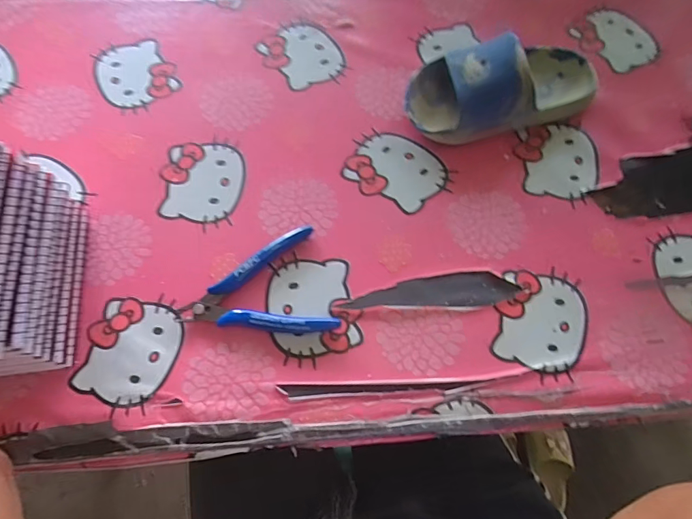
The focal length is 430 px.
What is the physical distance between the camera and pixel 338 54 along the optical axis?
433mm

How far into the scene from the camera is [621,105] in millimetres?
415

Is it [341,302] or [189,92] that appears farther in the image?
[189,92]

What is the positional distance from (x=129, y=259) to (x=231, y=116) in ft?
0.52

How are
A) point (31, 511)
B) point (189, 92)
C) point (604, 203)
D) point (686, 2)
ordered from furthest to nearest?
point (31, 511) > point (686, 2) > point (189, 92) > point (604, 203)

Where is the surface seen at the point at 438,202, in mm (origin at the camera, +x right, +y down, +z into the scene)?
(81, -50, 378)

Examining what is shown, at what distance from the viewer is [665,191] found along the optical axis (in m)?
0.38

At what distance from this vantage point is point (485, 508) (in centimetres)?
42.1

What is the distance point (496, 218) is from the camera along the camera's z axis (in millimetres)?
370

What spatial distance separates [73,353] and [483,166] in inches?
14.53

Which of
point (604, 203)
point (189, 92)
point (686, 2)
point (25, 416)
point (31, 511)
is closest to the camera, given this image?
point (25, 416)

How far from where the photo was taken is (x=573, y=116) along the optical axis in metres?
0.41

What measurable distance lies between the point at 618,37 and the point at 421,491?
0.51 meters

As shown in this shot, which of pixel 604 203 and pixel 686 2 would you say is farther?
pixel 686 2

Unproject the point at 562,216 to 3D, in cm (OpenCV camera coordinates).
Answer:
(18.6, -3.7, 37.1)

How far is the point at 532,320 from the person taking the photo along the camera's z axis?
1.119 feet

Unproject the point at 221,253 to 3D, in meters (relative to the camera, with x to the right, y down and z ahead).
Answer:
(-0.104, -0.005, 0.360)

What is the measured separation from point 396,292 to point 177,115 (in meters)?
0.26

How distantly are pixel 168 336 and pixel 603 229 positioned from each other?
37.1cm

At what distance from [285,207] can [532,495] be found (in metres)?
0.39

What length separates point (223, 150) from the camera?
39.5 cm

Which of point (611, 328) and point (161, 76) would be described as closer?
point (611, 328)

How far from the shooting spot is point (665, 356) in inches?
13.04
